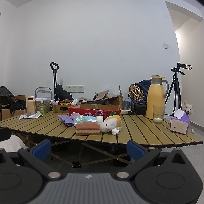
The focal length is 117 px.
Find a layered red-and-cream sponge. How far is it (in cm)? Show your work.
Pixel: (88, 129)
Edges: (75, 129), (99, 128)
Apparent span = √((99 - 75)² + (129 - 128)²) = 24 px
Real span ≈ 9.6 cm
Distance from the camera = focal length × real span / apparent span = 117 × 9.6 / 24 = 46.8 cm
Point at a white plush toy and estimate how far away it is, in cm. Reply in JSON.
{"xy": [108, 125], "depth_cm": 48.1}
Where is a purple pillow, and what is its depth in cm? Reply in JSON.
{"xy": [66, 120], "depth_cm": 58.6}
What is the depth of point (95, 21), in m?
1.27
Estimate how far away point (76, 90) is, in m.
1.50
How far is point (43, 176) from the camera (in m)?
0.06
